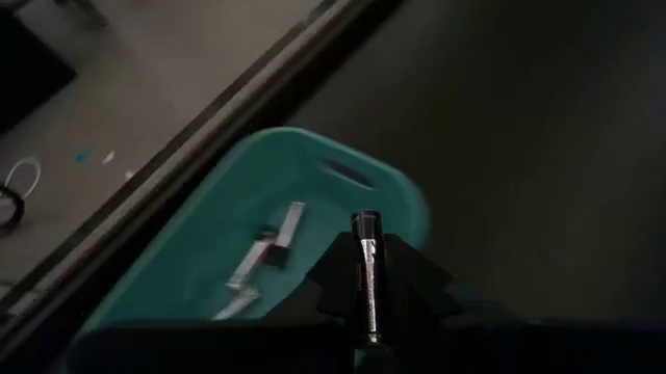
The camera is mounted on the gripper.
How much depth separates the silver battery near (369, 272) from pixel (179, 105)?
147.8 centimeters
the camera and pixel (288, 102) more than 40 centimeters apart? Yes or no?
No
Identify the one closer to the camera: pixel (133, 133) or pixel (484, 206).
Pixel (484, 206)
